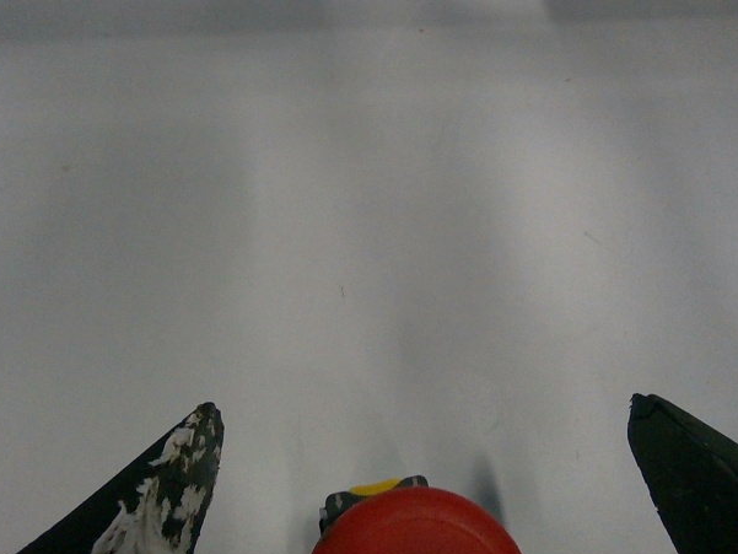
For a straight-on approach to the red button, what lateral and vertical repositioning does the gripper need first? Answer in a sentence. The sideways and vertical offset from the gripper's axis to the red button is 0.2 inches to the left and 0.0 inches down.
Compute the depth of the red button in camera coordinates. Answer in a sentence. The distance from the camera to the red button is 3.1 inches.
